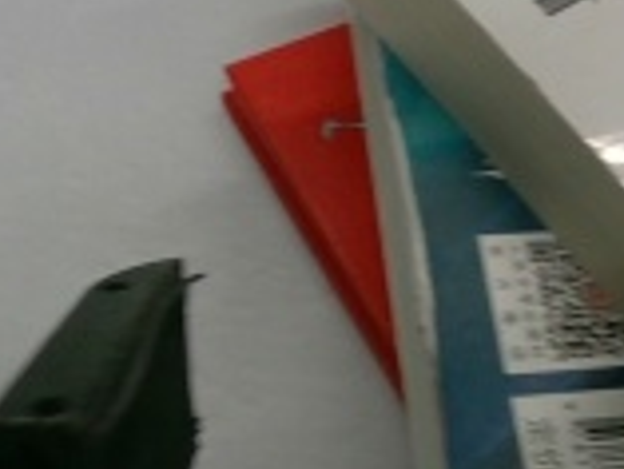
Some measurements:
Q1. So how far away from us is pixel <582, 5> in this picture?
A1. approx. 0.121 m

Q2. Which of these two is further from the camera: pixel <240, 149>, pixel <141, 323>?
A2. pixel <240, 149>

Q3. In three-dimensional space, how far apart are the red book at <312, 172> and pixel <141, 323>?
A3. approx. 0.083 m

Q4. Tell me the distance from the viewpoint to the red book at <312, 172>.
A4. approx. 0.163 m

Q5. distance camera pixel <228, 387>
A5. approx. 0.154 m

Q6. Estimate the camera's range to pixel <379, 156>.
A6. approx. 0.136 m

Q7. From pixel <379, 156>, how far is pixel <240, 149>?
A7. approx. 0.052 m

Q8. How far does pixel <109, 188> lie from the point of view of this shot?
A8. approx. 0.176 m

